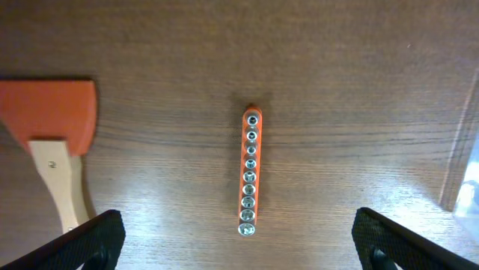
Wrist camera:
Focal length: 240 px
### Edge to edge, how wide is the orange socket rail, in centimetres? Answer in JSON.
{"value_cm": 1.6}

